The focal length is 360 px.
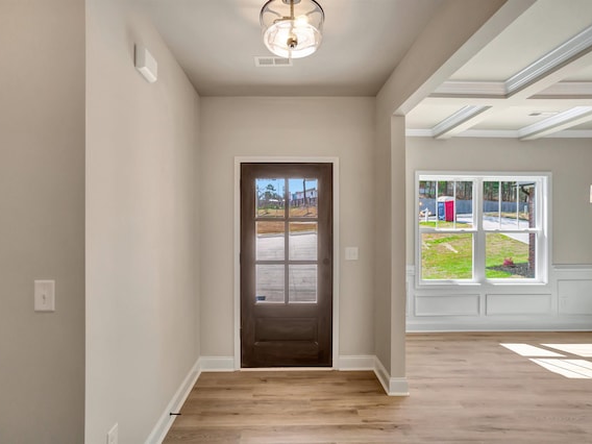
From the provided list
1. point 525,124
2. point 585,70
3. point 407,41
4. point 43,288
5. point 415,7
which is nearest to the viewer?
point 43,288

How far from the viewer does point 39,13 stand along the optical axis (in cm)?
140

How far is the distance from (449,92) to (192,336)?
326 centimetres

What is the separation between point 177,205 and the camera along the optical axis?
111 inches

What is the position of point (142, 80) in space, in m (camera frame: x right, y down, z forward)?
(-0.91, -0.84, 2.07)

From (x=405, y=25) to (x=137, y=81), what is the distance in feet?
5.61

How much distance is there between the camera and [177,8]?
2091mm

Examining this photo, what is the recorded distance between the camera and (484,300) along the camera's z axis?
16.4ft

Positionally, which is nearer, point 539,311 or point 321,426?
point 321,426

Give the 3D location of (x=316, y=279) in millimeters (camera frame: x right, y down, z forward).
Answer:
(200, 580, 3575)

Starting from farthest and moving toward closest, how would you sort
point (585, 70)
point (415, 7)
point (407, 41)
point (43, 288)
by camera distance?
1. point (585, 70)
2. point (407, 41)
3. point (415, 7)
4. point (43, 288)

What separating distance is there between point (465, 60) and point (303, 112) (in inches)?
69.1

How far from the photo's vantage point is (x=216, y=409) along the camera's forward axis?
2764mm

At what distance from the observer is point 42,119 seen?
4.61 feet

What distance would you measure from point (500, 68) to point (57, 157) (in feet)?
10.8

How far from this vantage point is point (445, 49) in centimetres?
208

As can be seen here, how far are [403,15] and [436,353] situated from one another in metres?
3.46

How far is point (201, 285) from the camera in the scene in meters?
3.53

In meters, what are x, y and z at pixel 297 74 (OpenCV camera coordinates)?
(0.01, -1.25, 3.02)

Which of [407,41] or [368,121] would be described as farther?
[368,121]

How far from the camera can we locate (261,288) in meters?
3.56

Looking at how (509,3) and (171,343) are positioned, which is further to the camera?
(171,343)

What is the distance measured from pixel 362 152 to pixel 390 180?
0.63m
